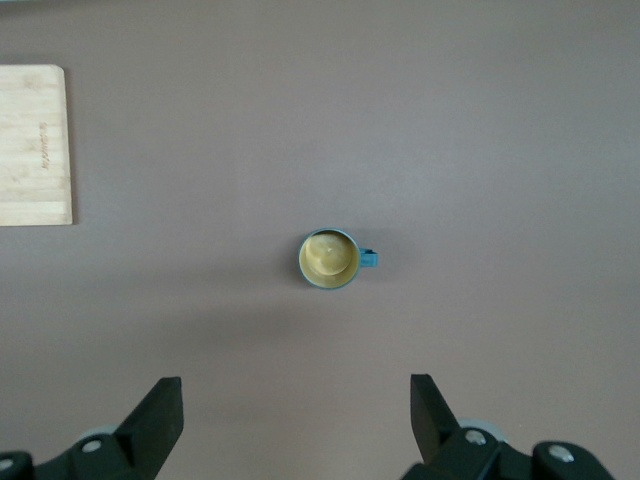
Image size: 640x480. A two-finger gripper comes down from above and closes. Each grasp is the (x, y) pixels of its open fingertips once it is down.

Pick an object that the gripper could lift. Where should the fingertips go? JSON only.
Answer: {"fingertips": [[344, 259], [382, 255]]}

